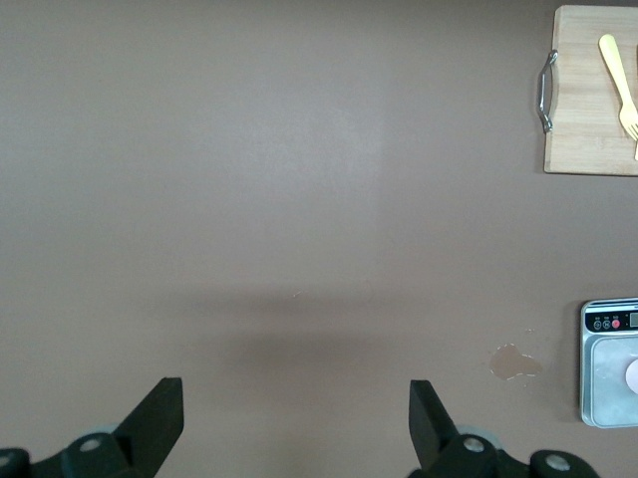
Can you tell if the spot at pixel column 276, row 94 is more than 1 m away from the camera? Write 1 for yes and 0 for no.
0

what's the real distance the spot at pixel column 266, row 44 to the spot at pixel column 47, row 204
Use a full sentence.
Taking depth into account, the spot at pixel column 266, row 44 and the spot at pixel column 47, row 204 are 0.402 m apart.

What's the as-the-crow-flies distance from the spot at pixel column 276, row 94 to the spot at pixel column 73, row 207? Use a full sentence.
The Euclidean distance from the spot at pixel column 276, row 94 to the spot at pixel column 73, row 207 measures 0.346 m.

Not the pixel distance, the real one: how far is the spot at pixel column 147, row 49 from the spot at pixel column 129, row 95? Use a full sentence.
The distance from the spot at pixel column 147, row 49 to the spot at pixel column 129, row 95 is 0.071 m.

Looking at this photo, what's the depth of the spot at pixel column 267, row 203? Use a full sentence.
The z-distance from the camera to the spot at pixel column 267, row 203 is 0.581 m.

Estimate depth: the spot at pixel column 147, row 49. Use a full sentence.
The camera's distance to the spot at pixel column 147, row 49 comes out to 0.555 m.

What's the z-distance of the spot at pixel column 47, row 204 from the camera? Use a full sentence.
The spot at pixel column 47, row 204 sits 0.568 m from the camera.

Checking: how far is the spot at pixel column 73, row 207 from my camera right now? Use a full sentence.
From where the picture was taken, the spot at pixel column 73, row 207 is about 0.570 m away.

